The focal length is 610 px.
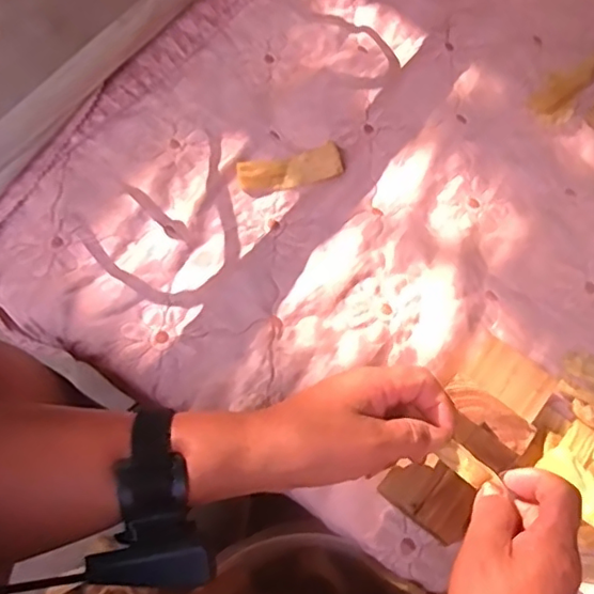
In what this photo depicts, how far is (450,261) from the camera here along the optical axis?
55.5 centimetres

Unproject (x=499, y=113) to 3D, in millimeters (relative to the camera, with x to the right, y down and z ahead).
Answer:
(211, -187, 622)

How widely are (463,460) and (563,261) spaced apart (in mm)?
253

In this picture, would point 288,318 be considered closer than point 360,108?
Yes

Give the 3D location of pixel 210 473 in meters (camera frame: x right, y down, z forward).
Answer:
(-0.047, 0.102, 0.354)

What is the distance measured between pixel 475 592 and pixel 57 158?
1.762ft

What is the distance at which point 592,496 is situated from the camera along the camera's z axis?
450 millimetres

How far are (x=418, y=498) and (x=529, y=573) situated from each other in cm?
13.3

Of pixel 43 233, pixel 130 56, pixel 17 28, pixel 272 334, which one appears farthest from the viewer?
pixel 17 28

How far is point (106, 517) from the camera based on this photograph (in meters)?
0.357

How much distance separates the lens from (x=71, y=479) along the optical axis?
1.123 feet

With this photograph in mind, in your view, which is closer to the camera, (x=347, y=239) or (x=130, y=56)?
(x=347, y=239)

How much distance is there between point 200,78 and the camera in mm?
668

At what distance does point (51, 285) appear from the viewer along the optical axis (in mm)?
572

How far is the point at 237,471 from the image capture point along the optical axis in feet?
1.164

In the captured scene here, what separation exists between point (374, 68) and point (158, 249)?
29.7 cm

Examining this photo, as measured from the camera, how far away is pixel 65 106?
0.640 meters

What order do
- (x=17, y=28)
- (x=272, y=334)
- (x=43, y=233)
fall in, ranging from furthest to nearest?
(x=17, y=28) → (x=43, y=233) → (x=272, y=334)

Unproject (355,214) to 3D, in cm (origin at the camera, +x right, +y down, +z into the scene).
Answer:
(5.8, -7.7, 58.3)

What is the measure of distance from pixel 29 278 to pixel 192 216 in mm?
152

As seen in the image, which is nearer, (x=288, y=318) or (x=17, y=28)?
(x=288, y=318)

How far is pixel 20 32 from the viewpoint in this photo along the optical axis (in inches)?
54.66

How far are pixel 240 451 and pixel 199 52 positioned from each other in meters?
0.483
